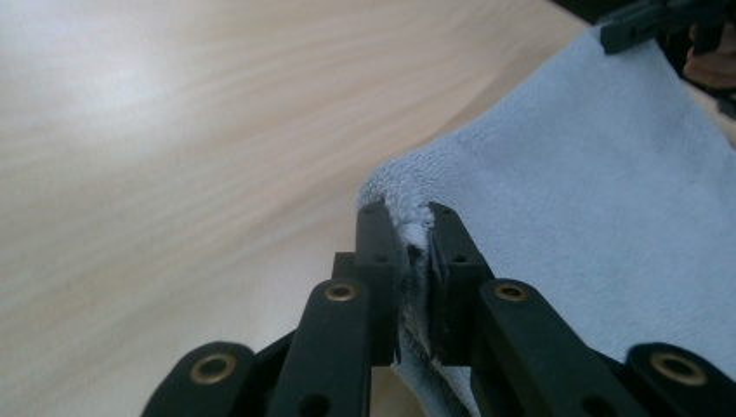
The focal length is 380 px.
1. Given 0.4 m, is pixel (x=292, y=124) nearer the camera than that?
yes
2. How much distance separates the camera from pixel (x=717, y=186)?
290 mm
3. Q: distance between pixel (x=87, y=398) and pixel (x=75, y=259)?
49 mm
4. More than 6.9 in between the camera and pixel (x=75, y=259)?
no
